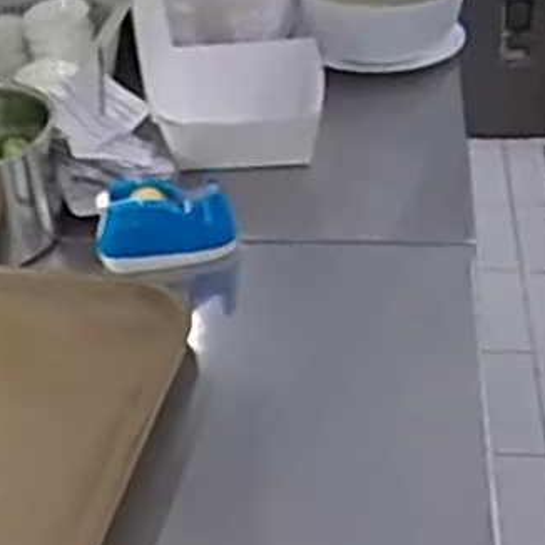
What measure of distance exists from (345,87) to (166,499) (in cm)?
55.8

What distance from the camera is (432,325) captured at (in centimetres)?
94.7

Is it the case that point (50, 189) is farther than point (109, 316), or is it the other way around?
point (50, 189)

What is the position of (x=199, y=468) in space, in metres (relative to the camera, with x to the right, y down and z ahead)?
(-0.061, 0.164, 0.914)

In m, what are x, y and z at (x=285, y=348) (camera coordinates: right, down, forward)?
(0.010, 0.065, 0.942)

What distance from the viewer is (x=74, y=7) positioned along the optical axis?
1.255 meters

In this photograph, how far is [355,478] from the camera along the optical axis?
0.934 metres

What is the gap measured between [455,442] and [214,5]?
0.593 m

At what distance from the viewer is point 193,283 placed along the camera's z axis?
37.95 inches

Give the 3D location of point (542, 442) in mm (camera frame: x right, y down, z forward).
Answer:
(487, 308, 2022)

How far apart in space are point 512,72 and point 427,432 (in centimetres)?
204.8

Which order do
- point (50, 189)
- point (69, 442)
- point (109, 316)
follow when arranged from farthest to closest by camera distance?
point (50, 189)
point (109, 316)
point (69, 442)

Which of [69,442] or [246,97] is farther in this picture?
[246,97]

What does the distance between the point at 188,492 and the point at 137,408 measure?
0.597 feet

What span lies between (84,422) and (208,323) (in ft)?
0.637

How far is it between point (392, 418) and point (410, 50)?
1.549 feet

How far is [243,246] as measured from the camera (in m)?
0.956

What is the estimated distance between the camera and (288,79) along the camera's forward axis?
121.1 centimetres

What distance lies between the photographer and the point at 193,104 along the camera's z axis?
129.3 centimetres

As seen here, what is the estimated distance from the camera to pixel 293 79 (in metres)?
1.208

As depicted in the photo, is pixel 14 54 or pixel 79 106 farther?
pixel 14 54

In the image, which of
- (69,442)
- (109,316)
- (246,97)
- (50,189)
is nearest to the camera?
(69,442)

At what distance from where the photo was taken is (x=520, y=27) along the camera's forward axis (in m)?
2.724
